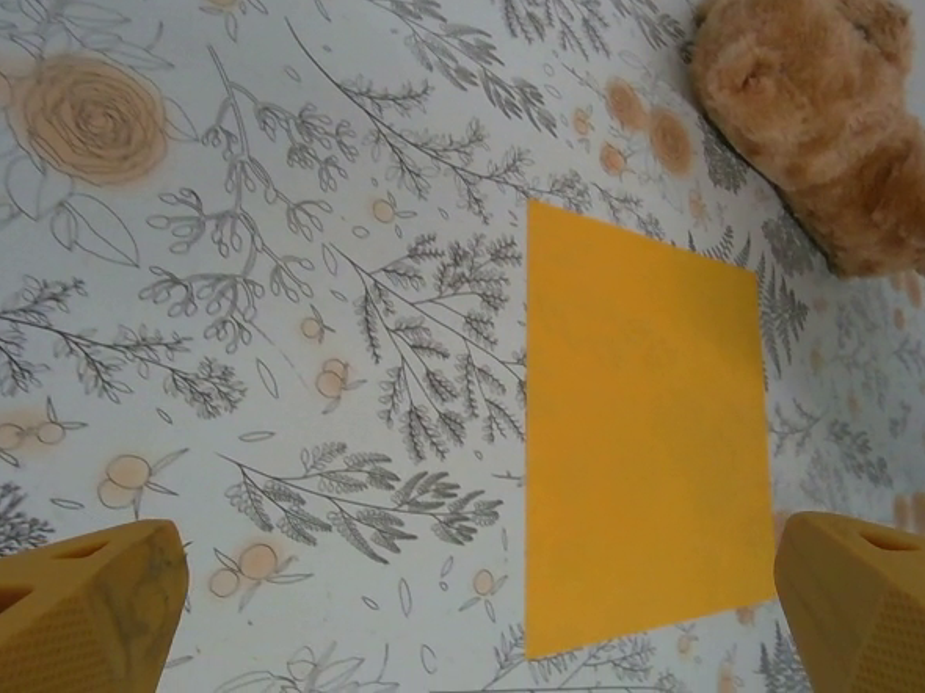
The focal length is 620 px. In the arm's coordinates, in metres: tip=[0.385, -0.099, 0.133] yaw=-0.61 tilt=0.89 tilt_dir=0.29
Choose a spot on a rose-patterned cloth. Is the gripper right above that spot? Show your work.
Rose-patterned cloth: at (259, 163)
Going straight down, the gripper lands at: (238, 500)
Gap right in the image ≈ -0.001 m
Gap up in the image ≈ 0.111 m
Image right, in the arm's axes = (cos(yaw), sin(yaw)) = (cos(-0.61), sin(-0.61)) = (0.820, -0.573)
Image up, in the arm's axes = (-sin(yaw), cos(yaw)) = (0.573, 0.820)
Move = gap right × image right + gap up × image up = -0.001 × (0.820, -0.573) + 0.111 × (0.573, 0.820) = (0.063, 0.092) m
New position = tip + move = (0.385, -0.099) + (0.063, 0.092) = (0.448, -0.007) m
Distance to move = √(0.063² + 0.092²) = 0.112 m
Lined up (within 0.02 m)? 0.112 ≥ 0.02, so no
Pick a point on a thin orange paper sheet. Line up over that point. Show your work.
Thin orange paper sheet: at (649, 521)
Going straight down, the gripper lands at: (238, 500)
Gap right in the image ≈ 0.199 m
Gap up in the image ≈ -0.021 m
Image right, in the arm's axes = (cos(yaw), sin(yaw)) = (cos(-0.61), sin(-0.61)) = (0.820, -0.573)
Image up, in the arm's axes = (-sin(yaw), cos(yaw)) = (0.573, 0.820)
Move = gap right × image right + gap up × image up = 0.199 × (0.820, -0.573) + (-0.021) × (0.573, 0.820) = (0.151, -0.131) m
New position = tip + move = (0.385, -0.099) + (0.151, -0.131) = (0.536, -0.230) m
Distance to move = √(0.151² + (-0.131)²) = 0.200 m
Already lined up (within 0.02 m)? 0.200 ≥ 0.02, so no
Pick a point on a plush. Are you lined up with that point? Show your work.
Plush: at (798, 69)
Going straight down, the gripper lands at: (238, 500)
Gap right in the image ≈ 0.248 m
Gap up in the image ≈ 0.205 m
Image right, in the arm's axes = (cos(yaw), sin(yaw)) = (cos(-0.61), sin(-0.61)) = (0.820, -0.573)
Image up, in the arm's axes = (-sin(yaw), cos(yaw)) = (0.573, 0.820)
Move = gap right × image right + gap up × image up = 0.248 × (0.820, -0.573) + 0.205 × (0.573, 0.820) = (0.321, 0.026) m
New position = tip + move = (0.385, -0.099) + (0.321, 0.026) = (0.706, -0.073) m
Distance to move = √(0.321² + 0.026²) = 0.322 m
Lined up (within 0.02 m)? 0.322 ≥ 0.02, so no
